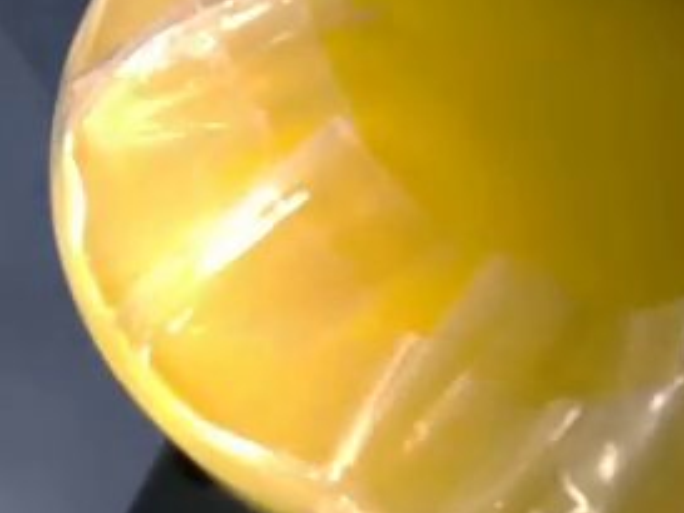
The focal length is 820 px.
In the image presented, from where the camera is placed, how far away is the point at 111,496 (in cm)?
24.7

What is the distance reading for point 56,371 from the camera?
0.27 meters

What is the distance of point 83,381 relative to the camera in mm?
266

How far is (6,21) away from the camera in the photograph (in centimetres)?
34.8

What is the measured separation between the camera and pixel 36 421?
260mm
